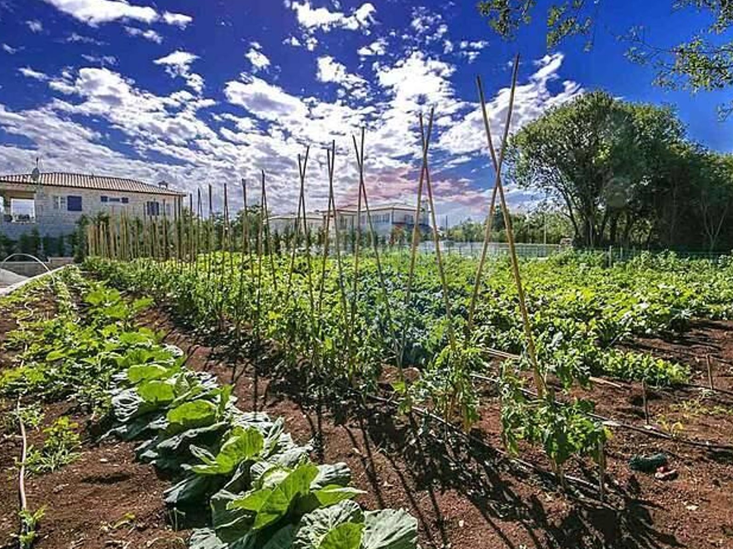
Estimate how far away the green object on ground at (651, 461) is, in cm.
216.4
